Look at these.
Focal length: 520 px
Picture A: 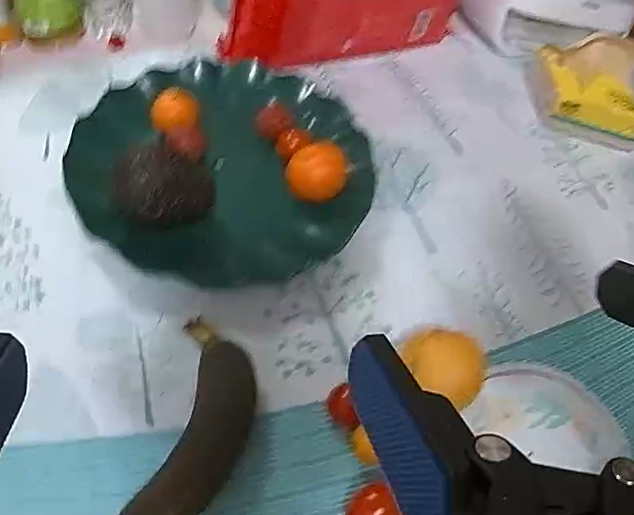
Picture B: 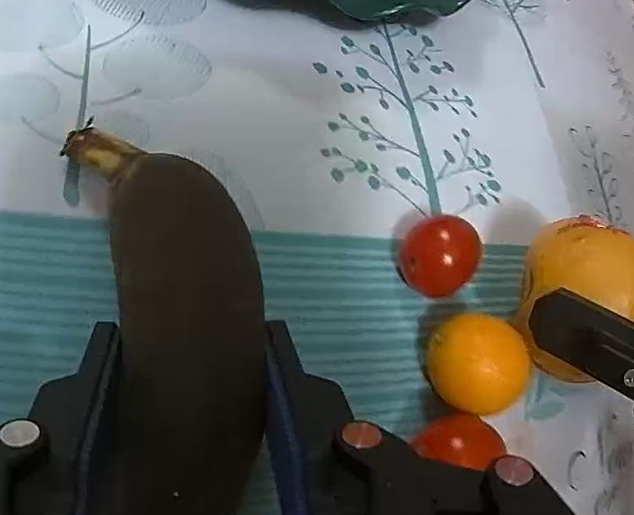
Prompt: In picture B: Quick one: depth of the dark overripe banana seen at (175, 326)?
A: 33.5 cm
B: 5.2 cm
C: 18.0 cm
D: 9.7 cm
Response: D

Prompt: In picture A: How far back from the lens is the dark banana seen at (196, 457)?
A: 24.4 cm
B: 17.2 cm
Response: A

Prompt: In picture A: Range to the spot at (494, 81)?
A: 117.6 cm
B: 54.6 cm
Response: B

